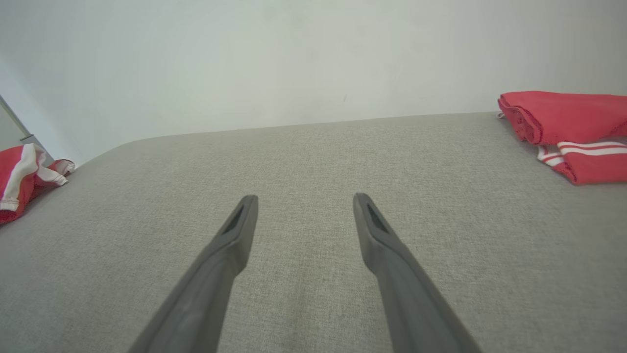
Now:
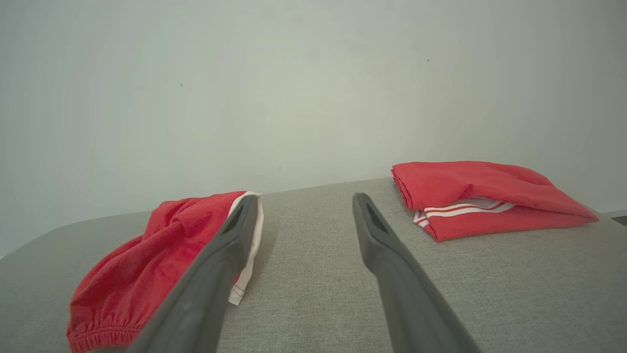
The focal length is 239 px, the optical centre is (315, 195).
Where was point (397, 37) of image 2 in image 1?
out of view
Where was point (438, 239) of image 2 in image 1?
[577, 181]
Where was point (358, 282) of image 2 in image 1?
[470, 218]
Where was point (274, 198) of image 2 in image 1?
[345, 125]
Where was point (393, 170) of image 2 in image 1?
[501, 100]
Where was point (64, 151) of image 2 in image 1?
[129, 68]
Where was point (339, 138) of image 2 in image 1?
[425, 62]
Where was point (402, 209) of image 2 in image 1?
[518, 144]
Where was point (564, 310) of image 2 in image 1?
out of view
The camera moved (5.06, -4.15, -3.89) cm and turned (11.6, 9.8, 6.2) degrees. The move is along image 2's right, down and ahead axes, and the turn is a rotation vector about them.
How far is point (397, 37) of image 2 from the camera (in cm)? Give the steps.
Same point in image 1: out of view, so can't triangulate
Depth by eye: about 50.9 cm
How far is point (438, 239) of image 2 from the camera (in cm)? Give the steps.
Same point in image 1: (577, 181)
Lens distortion: too large to triangulate
Depth by eye: about 27.2 cm
